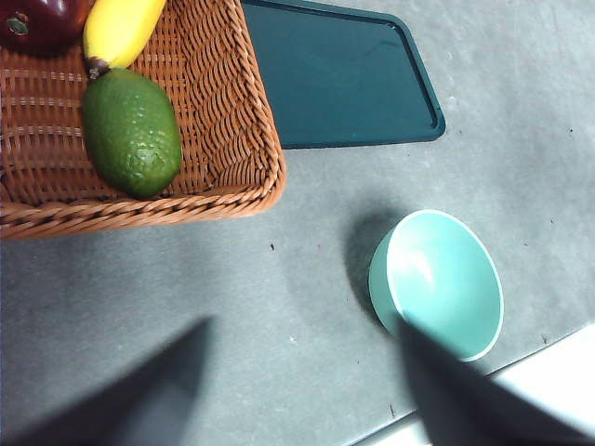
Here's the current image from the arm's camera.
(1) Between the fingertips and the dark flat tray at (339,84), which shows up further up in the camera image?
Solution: The dark flat tray at (339,84)
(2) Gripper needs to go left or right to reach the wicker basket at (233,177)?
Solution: Left
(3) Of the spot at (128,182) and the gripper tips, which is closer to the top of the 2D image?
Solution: The spot at (128,182)
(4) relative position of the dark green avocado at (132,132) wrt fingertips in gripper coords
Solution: 3.9 inches to the left, 1.4 inches up and 5.5 inches forward
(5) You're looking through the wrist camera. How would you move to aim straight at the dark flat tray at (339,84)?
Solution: 1.4 inches to the right and 2.1 inches up
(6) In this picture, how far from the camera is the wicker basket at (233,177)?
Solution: 11.9 inches
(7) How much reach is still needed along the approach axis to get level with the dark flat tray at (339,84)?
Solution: 13.7 inches
